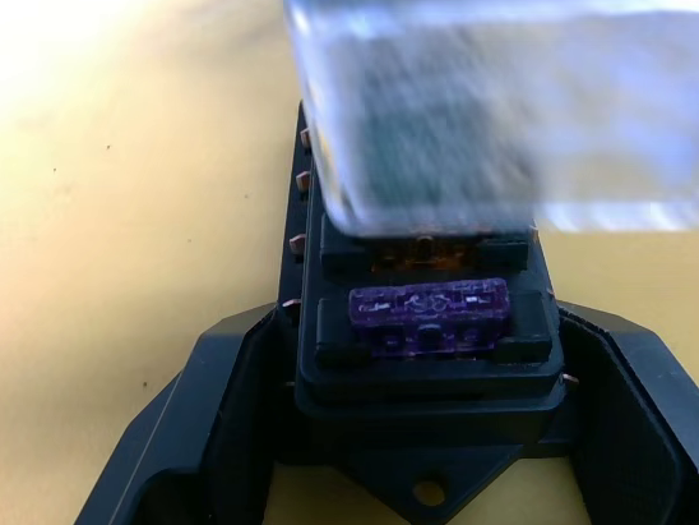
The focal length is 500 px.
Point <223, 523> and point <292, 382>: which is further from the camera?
Point <292, 382>.
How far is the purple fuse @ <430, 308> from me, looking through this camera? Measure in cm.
6.7 cm.
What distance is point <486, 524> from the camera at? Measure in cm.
8.1 cm.
